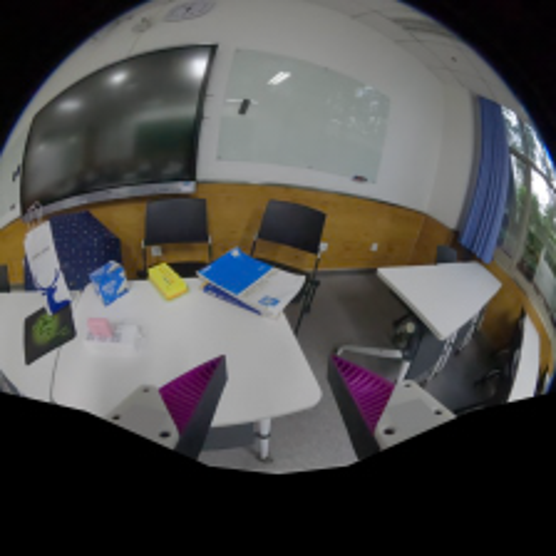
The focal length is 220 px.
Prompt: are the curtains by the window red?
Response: no, they're blue

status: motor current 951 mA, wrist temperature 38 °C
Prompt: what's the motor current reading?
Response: 951 mA

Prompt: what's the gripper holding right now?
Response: nothing, it's empty

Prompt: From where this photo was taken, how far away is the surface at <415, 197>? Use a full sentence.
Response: The depth at the surface at <415, 197> is 218.1 centimeters.

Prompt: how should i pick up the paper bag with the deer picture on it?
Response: lift it gently by its handles at the top so it doesn't crumple or tip over.

